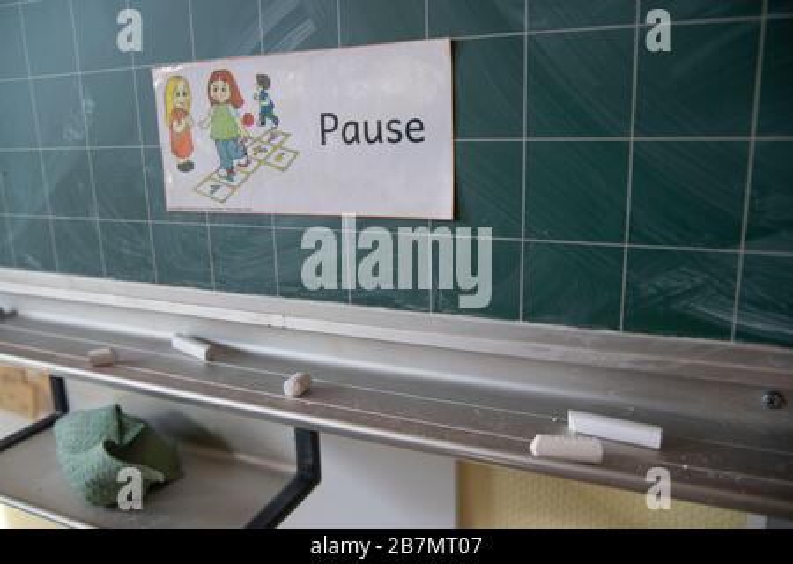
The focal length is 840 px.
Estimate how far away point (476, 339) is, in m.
0.859
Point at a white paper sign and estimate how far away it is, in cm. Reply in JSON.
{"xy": [311, 131], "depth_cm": 90.4}
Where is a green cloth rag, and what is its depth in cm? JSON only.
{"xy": [111, 453], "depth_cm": 93.5}
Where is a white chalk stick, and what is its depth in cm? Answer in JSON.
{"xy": [615, 429], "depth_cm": 76.7}
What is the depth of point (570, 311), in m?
0.826
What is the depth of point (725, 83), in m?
0.737
